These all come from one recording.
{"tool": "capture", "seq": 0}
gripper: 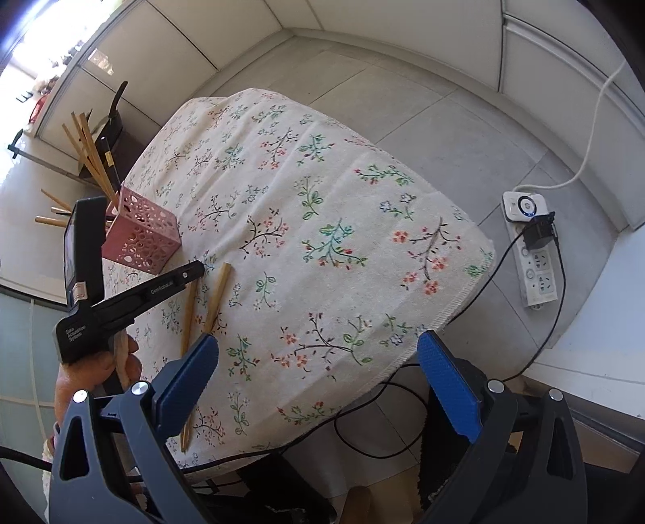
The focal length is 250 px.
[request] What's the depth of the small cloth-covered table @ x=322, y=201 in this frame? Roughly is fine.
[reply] Roughly 223 millimeters.
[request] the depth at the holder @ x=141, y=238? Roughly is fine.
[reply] Roughly 245 millimeters.
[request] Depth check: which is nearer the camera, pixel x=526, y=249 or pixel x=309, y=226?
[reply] Pixel x=309, y=226.
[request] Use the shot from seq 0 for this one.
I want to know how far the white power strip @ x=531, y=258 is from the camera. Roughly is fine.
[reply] Roughly 316 millimeters.
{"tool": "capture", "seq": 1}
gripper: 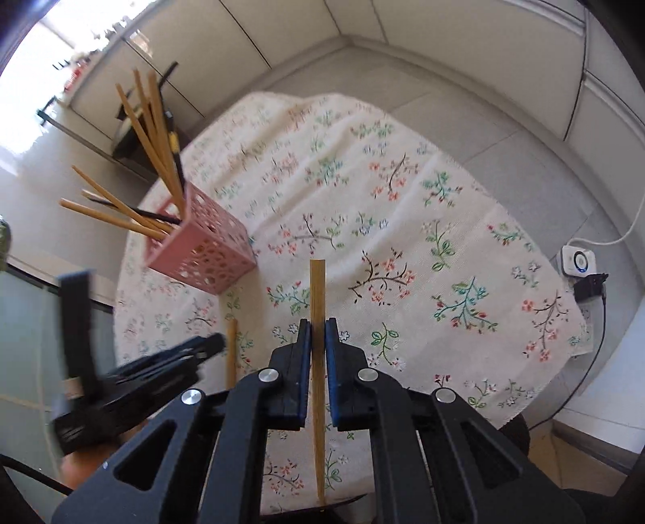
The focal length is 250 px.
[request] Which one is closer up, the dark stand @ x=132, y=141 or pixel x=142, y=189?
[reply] The dark stand @ x=132, y=141.
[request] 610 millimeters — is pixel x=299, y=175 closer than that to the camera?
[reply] Yep.
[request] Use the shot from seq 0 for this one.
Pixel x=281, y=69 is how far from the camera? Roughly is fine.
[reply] Roughly 806 millimeters.
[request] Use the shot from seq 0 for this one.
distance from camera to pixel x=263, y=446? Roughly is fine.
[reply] Roughly 189 millimeters.
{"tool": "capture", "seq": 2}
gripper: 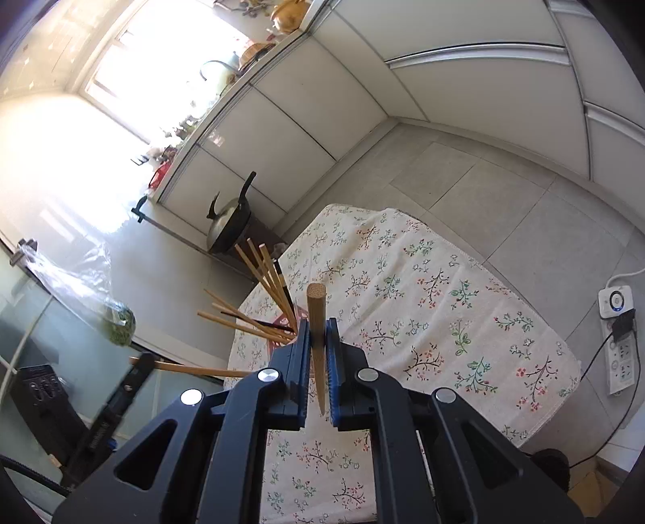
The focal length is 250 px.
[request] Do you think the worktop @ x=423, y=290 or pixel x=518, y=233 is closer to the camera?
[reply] The worktop @ x=423, y=290.
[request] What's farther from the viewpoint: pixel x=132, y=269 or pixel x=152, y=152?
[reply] Pixel x=152, y=152.
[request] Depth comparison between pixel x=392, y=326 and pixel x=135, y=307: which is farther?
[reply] Pixel x=135, y=307.
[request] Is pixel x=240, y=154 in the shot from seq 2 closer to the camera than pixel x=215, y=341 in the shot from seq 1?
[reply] Nope.
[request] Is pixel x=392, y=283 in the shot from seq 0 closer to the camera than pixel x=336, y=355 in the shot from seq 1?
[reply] Nope.
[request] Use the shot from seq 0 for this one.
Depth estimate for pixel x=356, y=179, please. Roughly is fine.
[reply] Roughly 211 millimeters.
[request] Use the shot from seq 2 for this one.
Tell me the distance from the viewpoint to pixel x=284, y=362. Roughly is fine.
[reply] Roughly 90 millimeters.
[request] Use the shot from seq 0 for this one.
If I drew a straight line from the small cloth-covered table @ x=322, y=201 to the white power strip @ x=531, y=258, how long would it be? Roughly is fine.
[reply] Roughly 385 millimeters.
